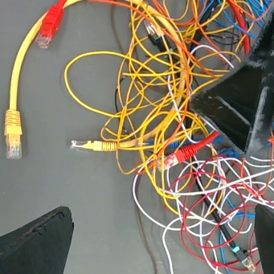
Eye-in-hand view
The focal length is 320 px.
Q1. how much further forward from fingertips to the red plug at x=52, y=21
I need it in cm.
A1. 20.6 cm from the fingertips.

Q2. Compute the distance from the fingertips to the thicker yellow lead at x=17, y=68. I need it in cm.
A2. Something like 22.2 cm.

Q3. Should the TCP slide left or right to align with the red plug at x=52, y=21?
A3. The answer is left.

